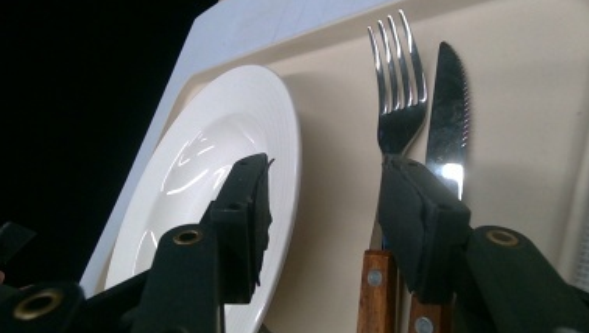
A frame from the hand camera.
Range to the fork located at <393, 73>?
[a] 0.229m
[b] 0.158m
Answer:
b
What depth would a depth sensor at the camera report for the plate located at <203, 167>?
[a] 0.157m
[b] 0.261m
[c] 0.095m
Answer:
b
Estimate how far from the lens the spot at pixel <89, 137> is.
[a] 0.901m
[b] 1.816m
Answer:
a
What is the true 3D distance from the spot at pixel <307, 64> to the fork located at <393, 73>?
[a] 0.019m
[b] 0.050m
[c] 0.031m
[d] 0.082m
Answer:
d
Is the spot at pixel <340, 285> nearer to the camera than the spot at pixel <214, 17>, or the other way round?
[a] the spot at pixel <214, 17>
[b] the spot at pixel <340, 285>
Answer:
b
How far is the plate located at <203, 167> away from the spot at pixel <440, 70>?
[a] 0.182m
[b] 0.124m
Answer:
a
